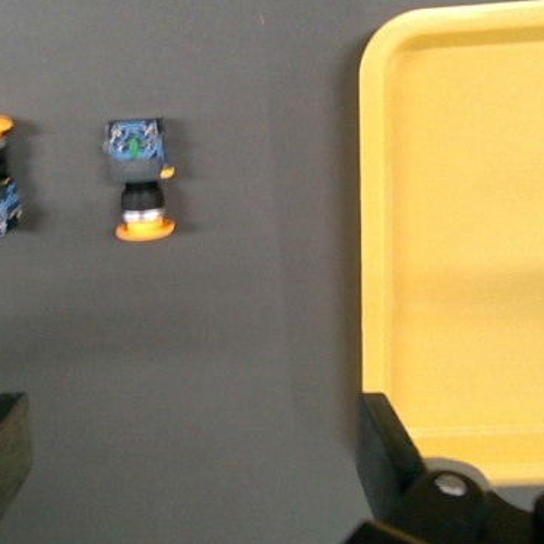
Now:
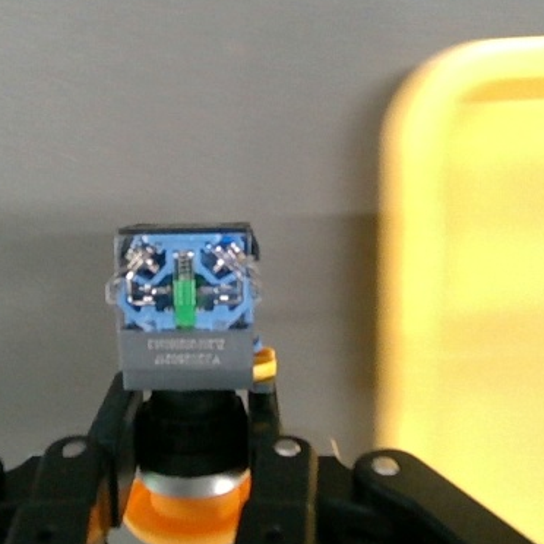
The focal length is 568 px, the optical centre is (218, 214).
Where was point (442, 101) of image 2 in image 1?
[387, 49]
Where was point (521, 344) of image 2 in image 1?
[452, 213]
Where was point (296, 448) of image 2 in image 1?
on the gripper
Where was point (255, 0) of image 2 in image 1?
out of view
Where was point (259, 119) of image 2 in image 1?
[277, 65]
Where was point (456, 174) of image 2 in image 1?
[405, 98]
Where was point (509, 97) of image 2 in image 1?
[438, 47]
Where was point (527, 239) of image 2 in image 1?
[454, 141]
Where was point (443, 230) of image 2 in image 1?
[398, 135]
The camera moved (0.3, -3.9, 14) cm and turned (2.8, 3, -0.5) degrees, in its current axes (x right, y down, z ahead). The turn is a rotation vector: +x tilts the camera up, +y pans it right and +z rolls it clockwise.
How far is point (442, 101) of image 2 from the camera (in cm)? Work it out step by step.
Same point in image 1: (387, 49)
Lens distortion: small
With the camera's turn undone = (387, 49) rotated by (-2.8, -3, 0.5) degrees = (354, 82)
Parallax in x = 354 − 442 = -88 px
Pixels from centre = 354 − 218 = 136 px
Depth = (focal length × move right − pixels from centre × move ahead) ÷ parallax = (568 × 0.3 − 136 × 14) ÷ (-88) = (170.4 − 1904) ÷ (-88) = -1733.6 ÷ (-88) = 19.7 cm
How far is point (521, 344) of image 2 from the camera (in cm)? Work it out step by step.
Same point in image 1: (452, 213)
Lens distortion: small
With the camera's turn undone = (452, 213) rotated by (-2.8, -3, 0.5) degrees = (418, 242)
Parallax in x = 418 − 521 = -103 px
Pixels from centre = 418 − 218 = 200 px
Depth = (focal length × move right − pixels from centre × move ahead) ÷ parallax = (568 × 0.3 − 200 × 14) ÷ (-103) = (170.4 − 2800) ÷ (-103) = -2629.6 ÷ (-103) = 25.5 cm
